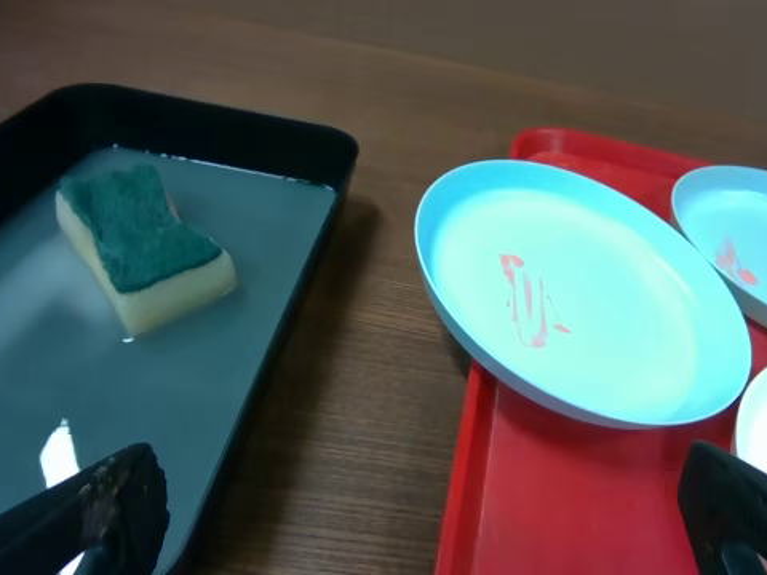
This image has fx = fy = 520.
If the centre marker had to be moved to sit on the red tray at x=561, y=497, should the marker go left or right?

right

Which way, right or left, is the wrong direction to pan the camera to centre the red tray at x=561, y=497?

left

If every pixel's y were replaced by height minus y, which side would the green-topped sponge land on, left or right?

left

